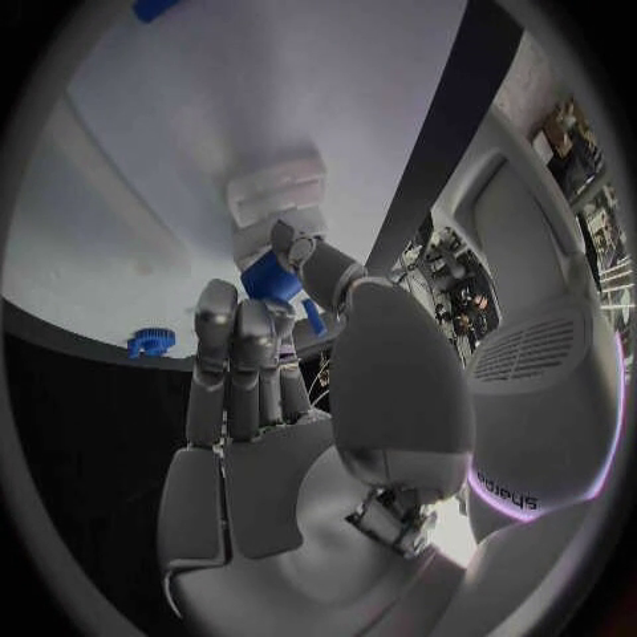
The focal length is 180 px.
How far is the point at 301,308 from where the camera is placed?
0.284m

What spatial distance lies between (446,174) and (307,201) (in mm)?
131

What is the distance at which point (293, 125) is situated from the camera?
67 millimetres

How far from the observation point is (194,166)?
6.6cm

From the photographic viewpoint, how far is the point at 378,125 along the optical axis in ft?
0.241

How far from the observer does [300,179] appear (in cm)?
8.8

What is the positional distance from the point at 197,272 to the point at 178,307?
6.1cm

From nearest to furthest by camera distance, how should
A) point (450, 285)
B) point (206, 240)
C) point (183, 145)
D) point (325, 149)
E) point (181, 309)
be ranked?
point (183, 145) < point (325, 149) < point (206, 240) < point (181, 309) < point (450, 285)

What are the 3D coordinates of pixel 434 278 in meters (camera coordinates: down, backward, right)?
(-0.408, -1.966, 1.555)

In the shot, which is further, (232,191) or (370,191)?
(370,191)

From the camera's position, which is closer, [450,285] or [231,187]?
[231,187]

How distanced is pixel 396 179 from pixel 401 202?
0.030 metres

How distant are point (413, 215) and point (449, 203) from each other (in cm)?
17.4

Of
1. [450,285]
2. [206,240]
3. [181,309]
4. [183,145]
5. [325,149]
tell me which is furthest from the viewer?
[450,285]

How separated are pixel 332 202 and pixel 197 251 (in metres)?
0.105

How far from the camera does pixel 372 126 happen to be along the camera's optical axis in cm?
7.4

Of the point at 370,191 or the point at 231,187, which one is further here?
the point at 370,191

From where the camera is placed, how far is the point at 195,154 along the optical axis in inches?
2.42

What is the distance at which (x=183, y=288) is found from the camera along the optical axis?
14.3cm

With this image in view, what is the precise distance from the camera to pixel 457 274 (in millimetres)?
1815

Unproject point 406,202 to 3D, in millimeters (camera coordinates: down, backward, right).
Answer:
(-85, -138, 85)

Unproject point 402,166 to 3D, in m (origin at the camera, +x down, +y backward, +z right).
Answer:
(-0.087, -0.102, 0.064)
